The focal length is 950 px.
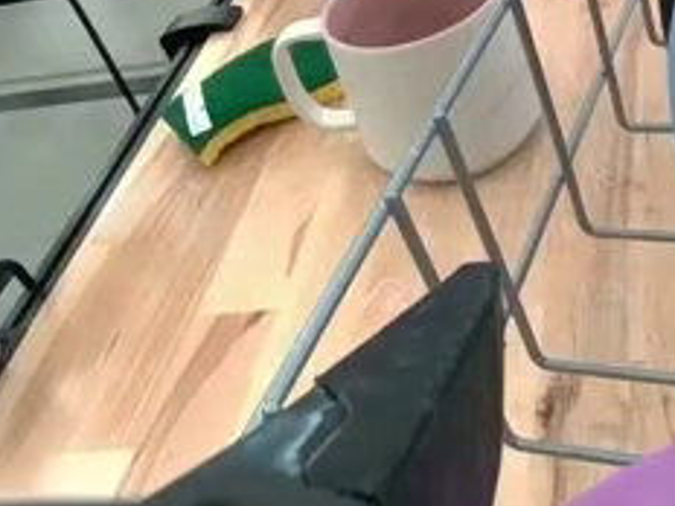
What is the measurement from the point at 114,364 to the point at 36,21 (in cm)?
288.6

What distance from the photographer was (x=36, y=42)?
3.04 metres

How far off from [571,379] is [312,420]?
32.5cm

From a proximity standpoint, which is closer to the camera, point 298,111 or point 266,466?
point 266,466

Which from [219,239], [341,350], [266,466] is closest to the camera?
[266,466]

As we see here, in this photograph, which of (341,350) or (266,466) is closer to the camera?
(266,466)

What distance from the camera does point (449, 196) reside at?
0.49 m

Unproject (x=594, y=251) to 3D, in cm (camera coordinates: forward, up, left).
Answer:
(42.4, 0.0, -11.7)

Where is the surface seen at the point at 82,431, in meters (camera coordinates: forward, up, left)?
(0.471, -0.078, 0.110)

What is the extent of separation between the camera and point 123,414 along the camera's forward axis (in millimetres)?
470

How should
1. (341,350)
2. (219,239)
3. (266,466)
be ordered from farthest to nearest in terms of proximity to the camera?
(219,239) > (341,350) > (266,466)

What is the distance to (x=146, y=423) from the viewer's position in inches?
18.09

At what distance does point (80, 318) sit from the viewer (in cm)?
53.4

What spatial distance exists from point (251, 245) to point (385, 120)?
0.337 feet

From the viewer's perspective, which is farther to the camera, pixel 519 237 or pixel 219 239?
pixel 219 239

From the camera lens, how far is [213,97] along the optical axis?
0.60 m

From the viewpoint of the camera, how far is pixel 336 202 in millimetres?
526

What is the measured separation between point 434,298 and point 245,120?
506 millimetres

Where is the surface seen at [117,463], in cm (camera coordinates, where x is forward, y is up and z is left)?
(44.9, -8.9, 9.0)

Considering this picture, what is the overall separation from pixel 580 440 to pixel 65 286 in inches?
12.32

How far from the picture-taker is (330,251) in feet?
1.63

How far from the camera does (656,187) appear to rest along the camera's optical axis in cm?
43.7

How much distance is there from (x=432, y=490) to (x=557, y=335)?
13.30 inches
